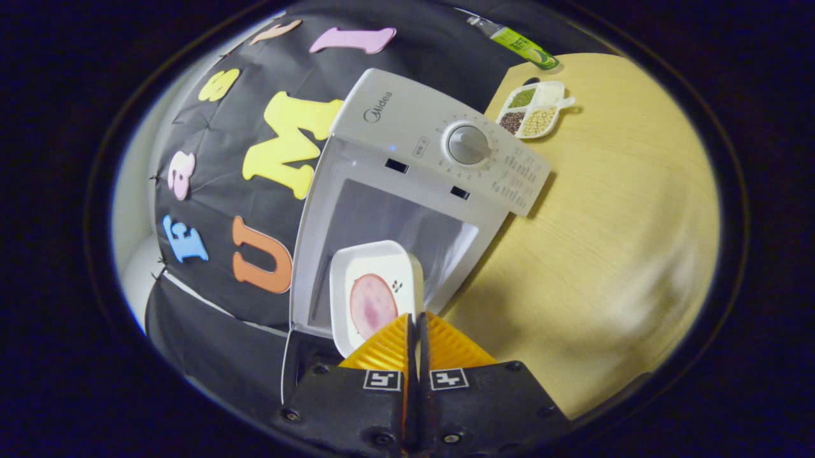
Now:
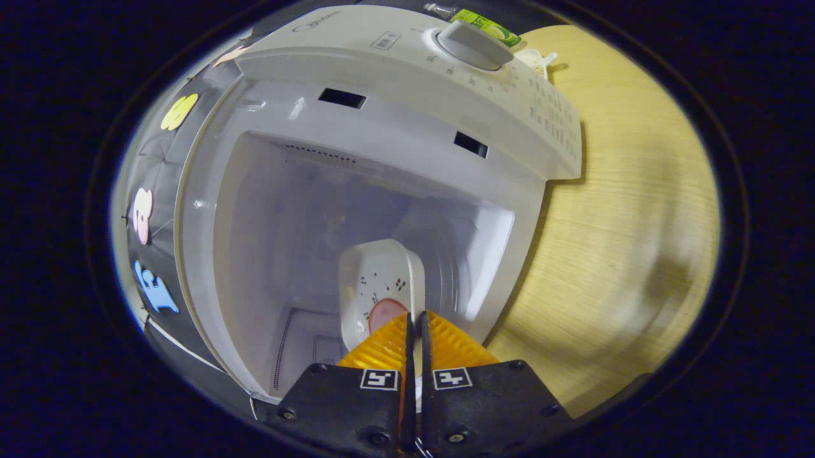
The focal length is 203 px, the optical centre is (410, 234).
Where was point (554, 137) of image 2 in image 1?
[509, 194]
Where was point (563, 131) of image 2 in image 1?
[519, 191]
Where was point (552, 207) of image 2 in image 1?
[511, 226]
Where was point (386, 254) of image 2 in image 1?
[406, 234]
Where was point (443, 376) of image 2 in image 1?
on the gripper
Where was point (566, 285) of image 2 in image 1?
[501, 275]
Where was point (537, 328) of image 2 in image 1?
[481, 295]
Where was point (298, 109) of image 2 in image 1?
[370, 166]
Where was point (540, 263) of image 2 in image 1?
[493, 257]
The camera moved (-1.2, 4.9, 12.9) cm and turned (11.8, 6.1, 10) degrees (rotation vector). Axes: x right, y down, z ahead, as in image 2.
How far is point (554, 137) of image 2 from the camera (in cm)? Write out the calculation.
Same point in image 1: (509, 194)
Lens distortion: too large to triangulate
Depth: about 9.3 cm
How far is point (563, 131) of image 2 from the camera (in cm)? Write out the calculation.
Same point in image 1: (519, 191)
Lens distortion: too large to triangulate
Depth: about 9.2 cm
